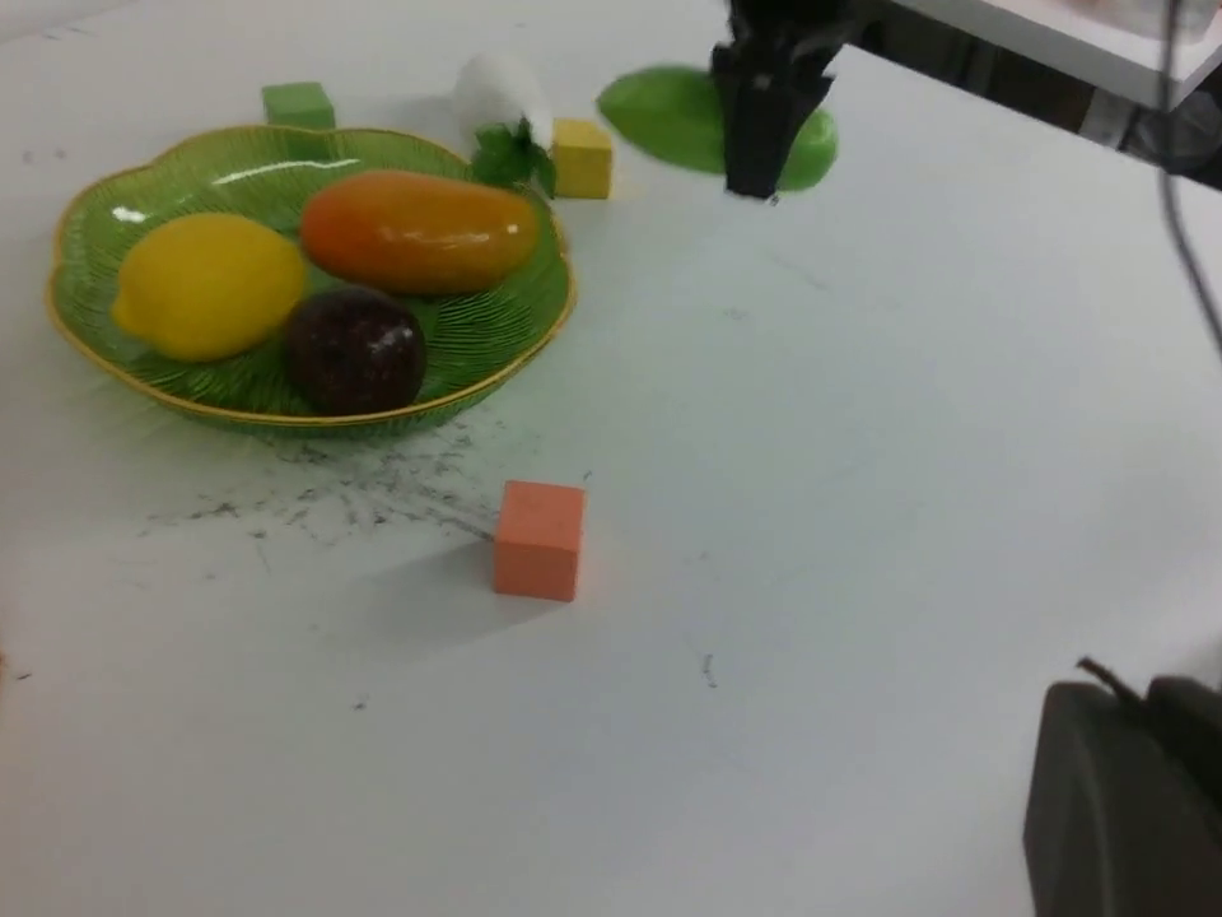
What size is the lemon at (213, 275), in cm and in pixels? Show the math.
Physical size ≈ 7.1 cm
Opposite edges: (166, 355), (247, 219)
Size in the image = sqrt((247 - 166)^2 + (355 - 219)^2) = 158 px
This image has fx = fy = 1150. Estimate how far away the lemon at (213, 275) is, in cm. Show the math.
Distance from the camera = focal length * physical size / size in the image = 1150 * 7.1 / 158 = 51.7 cm
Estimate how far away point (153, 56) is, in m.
0.736
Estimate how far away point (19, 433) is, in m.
0.500
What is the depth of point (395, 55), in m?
0.782
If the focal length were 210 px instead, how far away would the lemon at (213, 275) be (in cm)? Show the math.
Distance from the camera = focal length * physical size / size in the image = 210 * 7.1 / 158 = 9.4 cm
